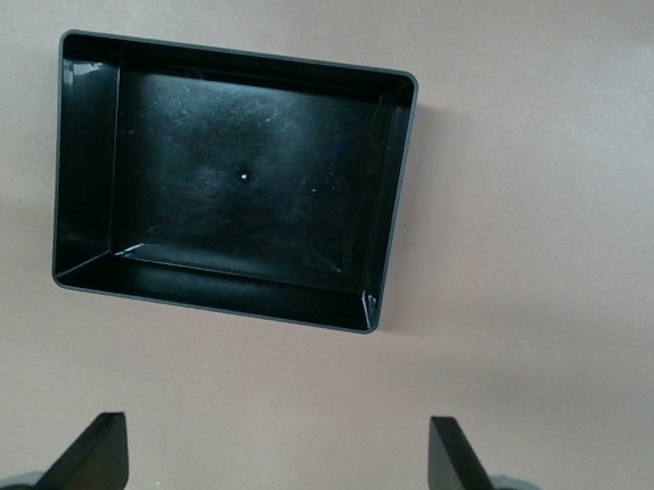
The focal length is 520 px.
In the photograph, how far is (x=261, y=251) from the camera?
58.5 centimetres

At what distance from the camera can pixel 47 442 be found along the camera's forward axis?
2.129 feet

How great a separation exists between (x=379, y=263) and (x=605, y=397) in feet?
1.051

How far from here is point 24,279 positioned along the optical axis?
607 millimetres

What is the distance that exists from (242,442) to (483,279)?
0.351 m

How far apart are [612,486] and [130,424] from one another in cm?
59.1

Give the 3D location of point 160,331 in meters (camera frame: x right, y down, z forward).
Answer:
(-0.200, 0.103, 0.611)

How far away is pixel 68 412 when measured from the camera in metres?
0.639

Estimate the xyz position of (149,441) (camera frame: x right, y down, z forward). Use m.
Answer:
(-0.223, 0.247, 0.641)

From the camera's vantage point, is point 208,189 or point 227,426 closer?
point 208,189

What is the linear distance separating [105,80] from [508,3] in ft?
1.384

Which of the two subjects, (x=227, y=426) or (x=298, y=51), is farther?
(x=227, y=426)

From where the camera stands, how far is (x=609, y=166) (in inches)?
21.47

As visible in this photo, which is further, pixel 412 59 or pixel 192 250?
pixel 192 250

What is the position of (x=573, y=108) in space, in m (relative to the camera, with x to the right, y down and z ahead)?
(0.256, -0.142, 0.535)

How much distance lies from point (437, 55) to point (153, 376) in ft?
1.617

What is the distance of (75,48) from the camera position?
468 mm

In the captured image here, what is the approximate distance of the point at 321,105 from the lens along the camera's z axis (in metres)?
0.548

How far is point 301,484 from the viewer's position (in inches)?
25.24

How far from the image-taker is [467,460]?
0.123 meters

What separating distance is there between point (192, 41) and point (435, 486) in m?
0.521
